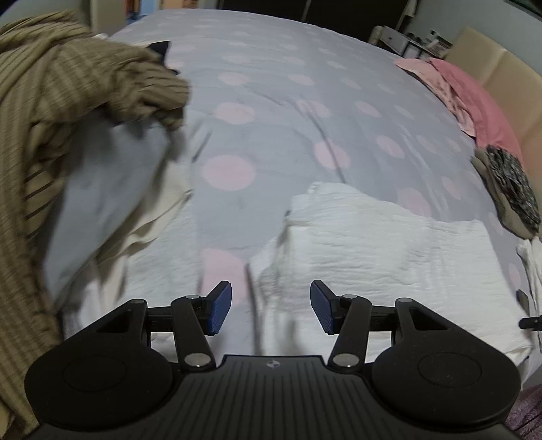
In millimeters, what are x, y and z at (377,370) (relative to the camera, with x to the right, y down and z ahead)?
(26, 37, 52)

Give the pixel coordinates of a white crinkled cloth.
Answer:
(373, 243)

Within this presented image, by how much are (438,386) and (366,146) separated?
446 mm

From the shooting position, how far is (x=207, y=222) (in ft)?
0.88

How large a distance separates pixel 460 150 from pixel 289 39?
0.71 m

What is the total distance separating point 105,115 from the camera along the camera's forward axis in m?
0.15

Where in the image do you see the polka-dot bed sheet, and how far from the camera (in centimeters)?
[288,84], 49.4 centimeters

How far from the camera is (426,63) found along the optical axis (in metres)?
0.88

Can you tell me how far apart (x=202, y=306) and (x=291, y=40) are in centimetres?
95.0

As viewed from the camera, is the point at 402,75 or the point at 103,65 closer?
the point at 103,65

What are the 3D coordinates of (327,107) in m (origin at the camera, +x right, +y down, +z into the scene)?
(0.109, -0.242, 0.473)

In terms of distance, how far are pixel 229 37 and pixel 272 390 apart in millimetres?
884

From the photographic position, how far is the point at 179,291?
18.7 cm

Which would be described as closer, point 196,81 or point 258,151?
point 258,151

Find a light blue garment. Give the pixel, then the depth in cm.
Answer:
[101,189], 15.9 cm

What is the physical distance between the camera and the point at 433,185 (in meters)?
0.42

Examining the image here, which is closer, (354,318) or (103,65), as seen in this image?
(354,318)

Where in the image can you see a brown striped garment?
[67,95]

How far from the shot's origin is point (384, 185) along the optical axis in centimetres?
37.4

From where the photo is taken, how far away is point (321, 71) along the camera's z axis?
0.60m

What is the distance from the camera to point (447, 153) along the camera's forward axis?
536mm
